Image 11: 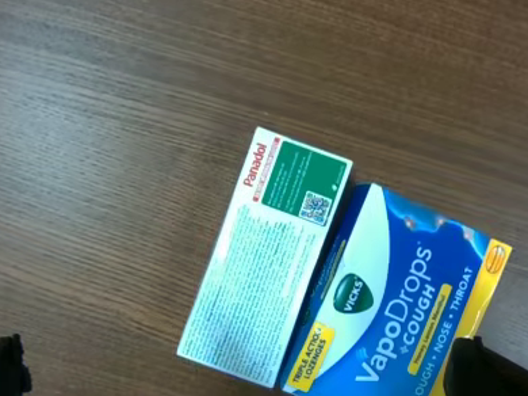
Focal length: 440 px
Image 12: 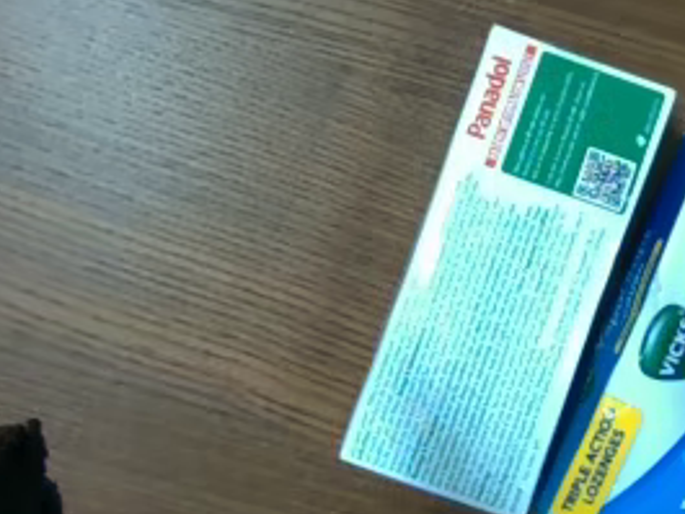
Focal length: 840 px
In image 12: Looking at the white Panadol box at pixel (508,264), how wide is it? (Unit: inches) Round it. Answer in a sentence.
I'd say 2 in.
